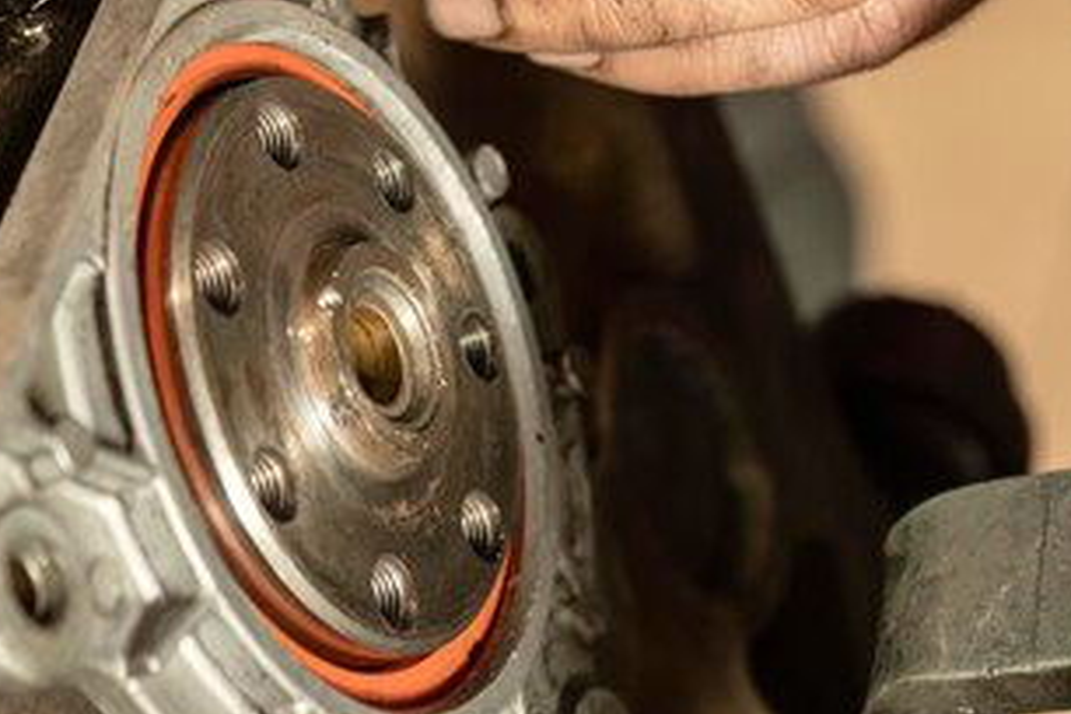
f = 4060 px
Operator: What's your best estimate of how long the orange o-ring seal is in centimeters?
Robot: About 9 cm.
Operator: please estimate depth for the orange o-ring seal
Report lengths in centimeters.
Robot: About 58 cm.
